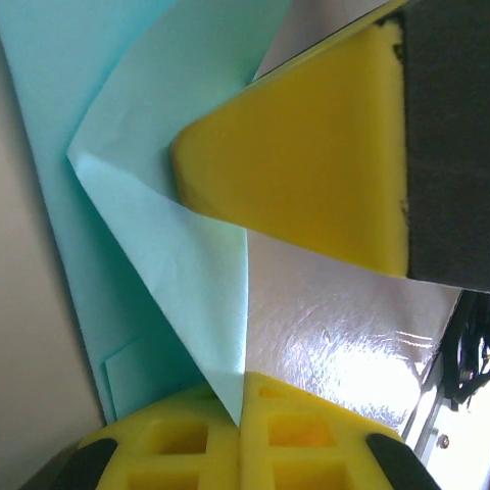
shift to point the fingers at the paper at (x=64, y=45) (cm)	2.8 to the left, 7.3 up
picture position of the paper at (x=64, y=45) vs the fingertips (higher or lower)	higher
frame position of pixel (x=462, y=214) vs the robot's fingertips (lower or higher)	higher
